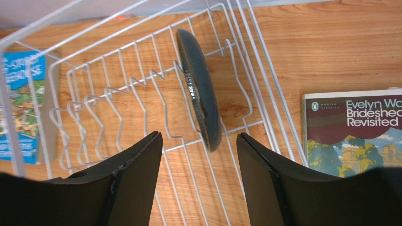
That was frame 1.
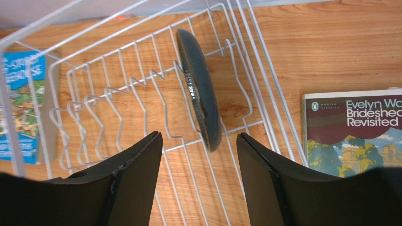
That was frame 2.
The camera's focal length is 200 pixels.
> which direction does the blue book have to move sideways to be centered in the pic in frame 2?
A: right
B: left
A
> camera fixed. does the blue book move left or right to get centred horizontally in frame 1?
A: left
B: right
B
